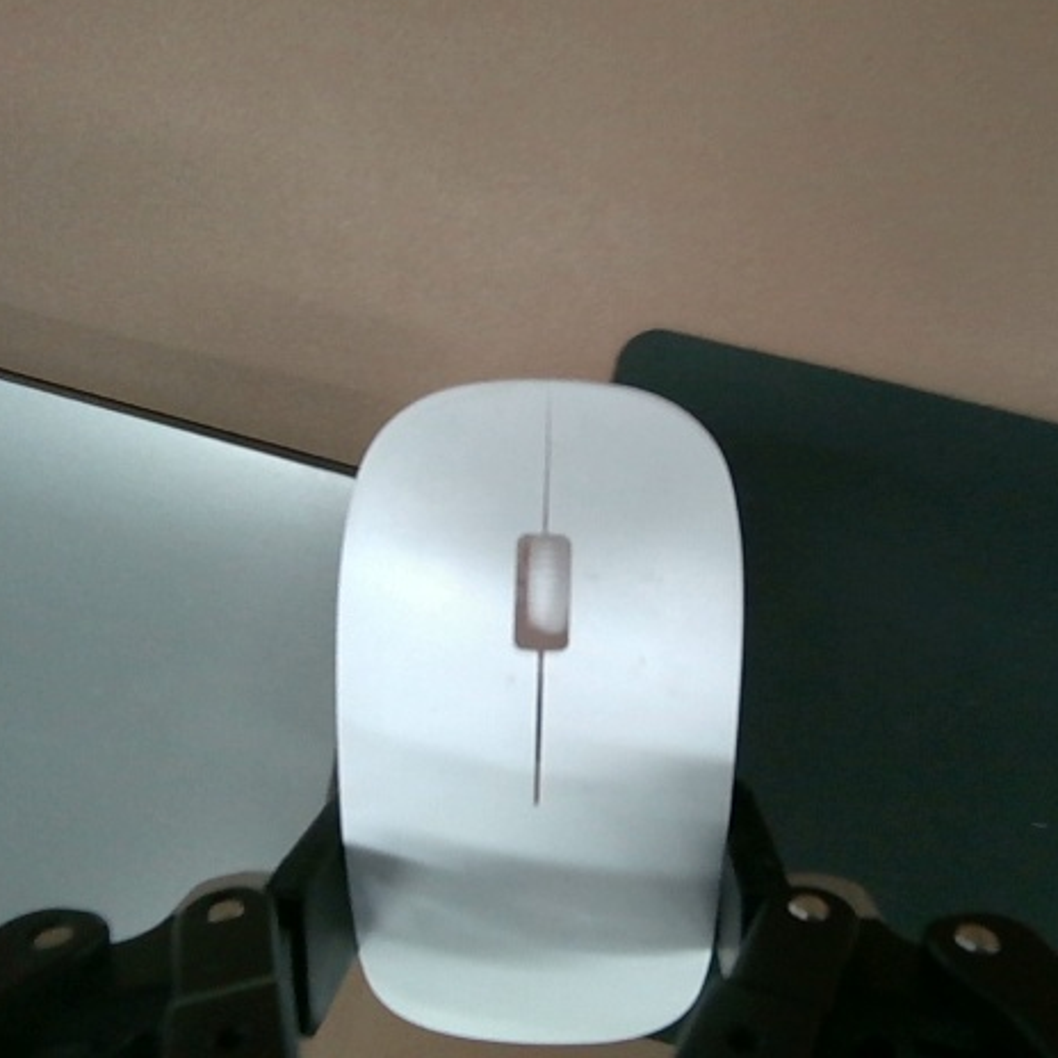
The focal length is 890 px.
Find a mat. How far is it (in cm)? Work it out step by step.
Location: (956, 625)
Edge pixels: (824, 870), (939, 398)
Apparent size = √((939 - 824)² + (870 - 398)²) = 486 px
Actual size ≈ 13.5 cm
Depth = focal length · actual size / apparent size = 890 · 13.5 / 486 = 24.7 cm
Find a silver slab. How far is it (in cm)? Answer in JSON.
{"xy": [69, 650], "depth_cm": 25.0}
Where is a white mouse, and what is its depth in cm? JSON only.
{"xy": [541, 694], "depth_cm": 12.8}
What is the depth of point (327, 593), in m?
0.24
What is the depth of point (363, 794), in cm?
13.1
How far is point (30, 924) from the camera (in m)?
0.11
